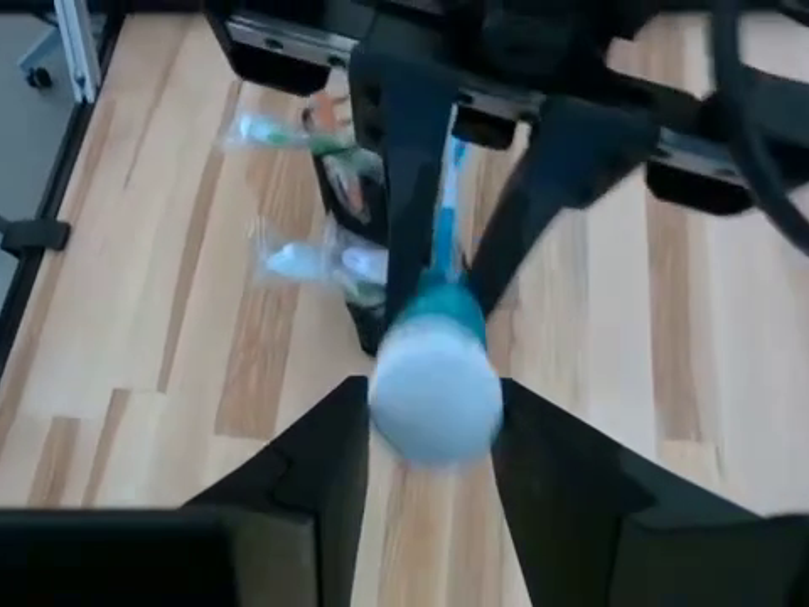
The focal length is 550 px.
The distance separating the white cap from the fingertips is 2 centimeters.
